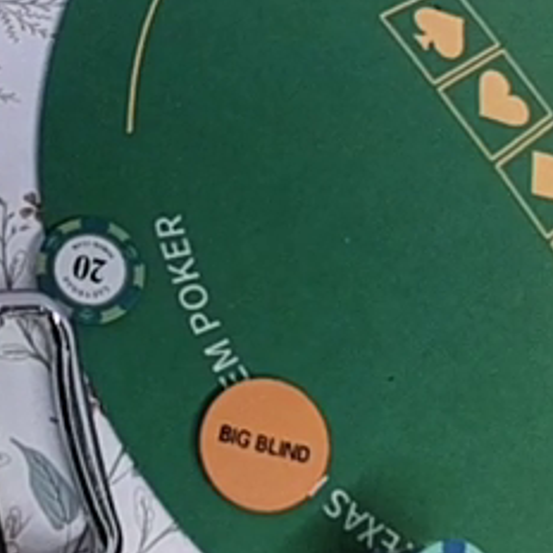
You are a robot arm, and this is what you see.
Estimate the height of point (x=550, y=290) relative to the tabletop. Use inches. It's 0.0 inches up.
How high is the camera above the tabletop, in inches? The camera is at 11.2 inches.
